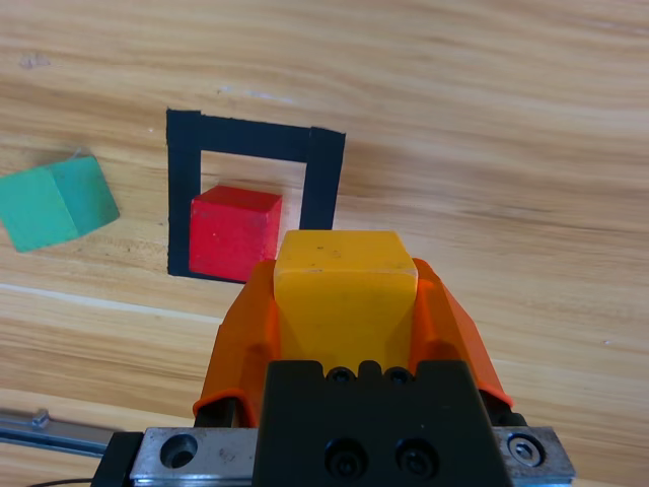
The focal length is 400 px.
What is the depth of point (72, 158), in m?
0.24
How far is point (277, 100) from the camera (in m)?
0.22
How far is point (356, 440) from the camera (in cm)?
6.5
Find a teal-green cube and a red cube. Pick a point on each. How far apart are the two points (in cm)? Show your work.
Teal-green cube: at (55, 203), depth ≈ 20.5 cm
Red cube: at (235, 222), depth ≈ 20.0 cm
Offset in the image plane ≈ 9.6 cm
Depth offset = 20.5 - 20.0 = 0.5 cm
Straight-line distance = sqrt(offset in the image plane^2 + depth offset^2) = sqrt(9.6^2 + 0.5^2) = 9.6 cm
